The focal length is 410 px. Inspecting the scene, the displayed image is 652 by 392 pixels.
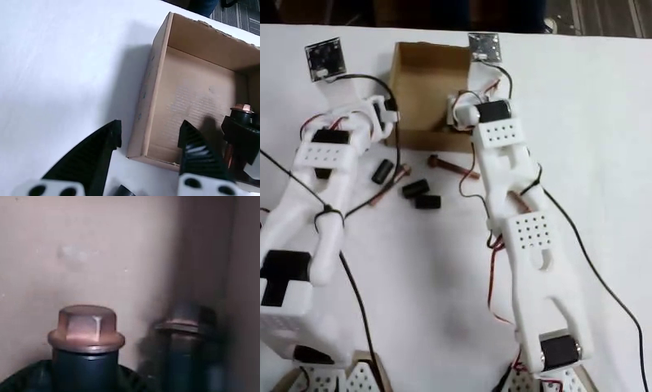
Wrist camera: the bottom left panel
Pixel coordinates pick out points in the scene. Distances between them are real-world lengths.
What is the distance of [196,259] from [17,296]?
0.081 m

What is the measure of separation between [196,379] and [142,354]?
0.086 feet

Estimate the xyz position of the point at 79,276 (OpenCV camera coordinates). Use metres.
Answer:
(-0.023, -0.008, 0.184)

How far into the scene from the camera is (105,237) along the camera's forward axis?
0.619 ft

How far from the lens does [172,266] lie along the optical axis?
0.611 feet

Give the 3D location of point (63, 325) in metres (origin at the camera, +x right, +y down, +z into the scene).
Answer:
(-0.020, 0.009, 0.121)

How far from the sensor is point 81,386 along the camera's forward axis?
0.120m

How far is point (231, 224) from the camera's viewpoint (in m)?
0.192

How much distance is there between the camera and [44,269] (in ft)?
0.606

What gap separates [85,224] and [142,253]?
0.029 metres

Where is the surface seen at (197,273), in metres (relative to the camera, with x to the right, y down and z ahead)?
(0.030, -0.009, 0.186)

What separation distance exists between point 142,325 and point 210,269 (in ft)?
0.129

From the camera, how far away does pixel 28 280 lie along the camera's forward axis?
183 mm

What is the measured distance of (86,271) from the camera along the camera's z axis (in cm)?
18.5

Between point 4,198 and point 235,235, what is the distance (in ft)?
0.351

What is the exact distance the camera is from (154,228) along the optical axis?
190 mm

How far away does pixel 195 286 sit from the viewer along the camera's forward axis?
18.4 centimetres
